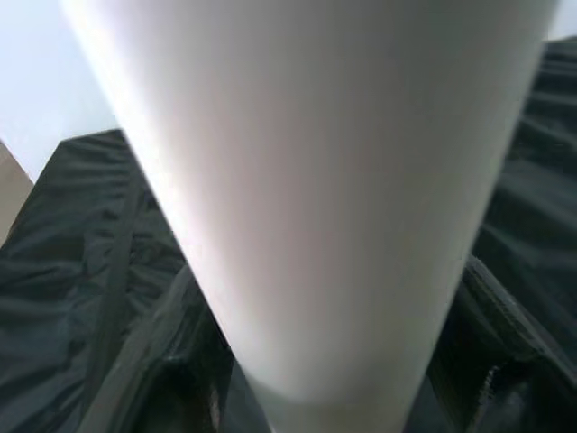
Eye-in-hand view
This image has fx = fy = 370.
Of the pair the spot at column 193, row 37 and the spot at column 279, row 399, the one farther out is the spot at column 279, row 399.
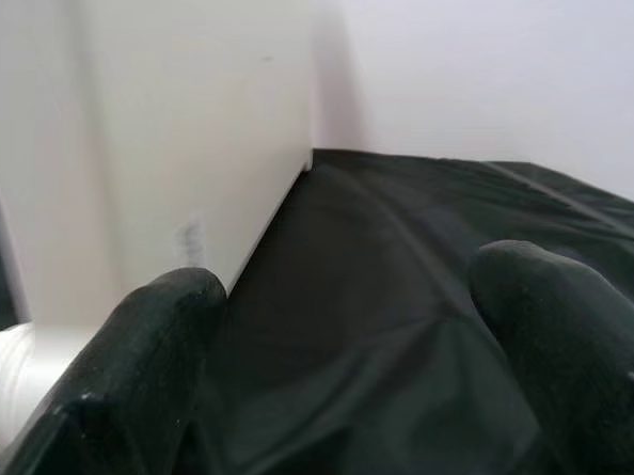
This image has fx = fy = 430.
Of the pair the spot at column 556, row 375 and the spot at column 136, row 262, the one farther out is the spot at column 136, row 262.
